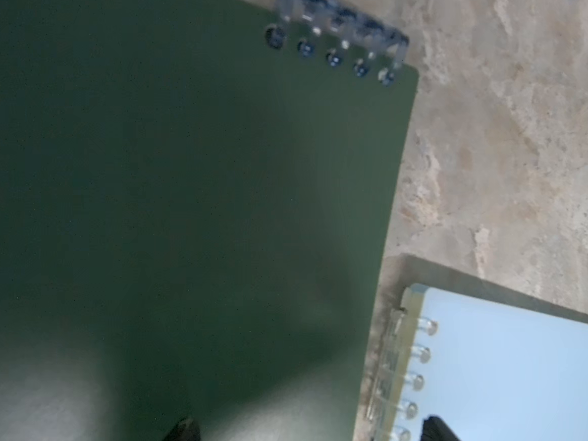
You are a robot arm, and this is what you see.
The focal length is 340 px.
1. From where the camera is, is the spot at pixel (x=488, y=414) the more distant one compared to the spot at pixel (x=305, y=433)?
(a) No
(b) Yes
(b)
2. How far back from the lens is the spot at pixel (x=118, y=431)?
(a) 95 mm
(b) 615 mm
(c) 330 mm
(d) 177 mm
(a)
3. How far off is the spot at pixel (x=299, y=220) from whoever took this picture?
(a) 186 mm
(b) 110 mm
(b)
4. Can you tell how far the spot at pixel (x=136, y=323) is from the camera?
(a) 96 mm
(b) 56 mm
(c) 33 mm
(d) 19 mm
(a)
5. Estimate the distance between the camera and the spot at pixel (x=228, y=161).
(a) 191 mm
(b) 55 mm
(c) 102 mm
(d) 29 mm
(c)
